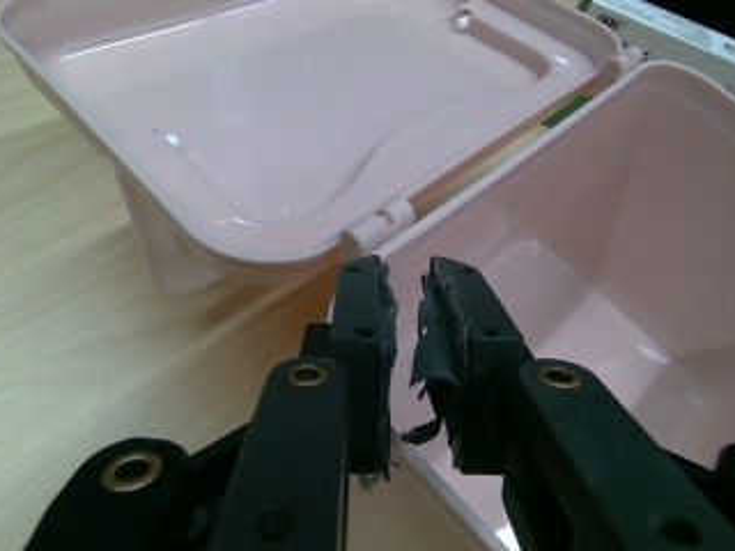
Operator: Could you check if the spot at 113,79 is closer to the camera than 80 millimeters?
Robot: no
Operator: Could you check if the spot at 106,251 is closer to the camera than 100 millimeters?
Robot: no
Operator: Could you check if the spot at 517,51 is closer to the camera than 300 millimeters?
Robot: yes
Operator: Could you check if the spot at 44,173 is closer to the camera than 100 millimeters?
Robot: no
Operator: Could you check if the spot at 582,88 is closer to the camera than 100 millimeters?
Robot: no
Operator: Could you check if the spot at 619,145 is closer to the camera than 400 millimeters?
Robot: yes
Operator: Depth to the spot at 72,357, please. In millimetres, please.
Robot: 214 millimeters
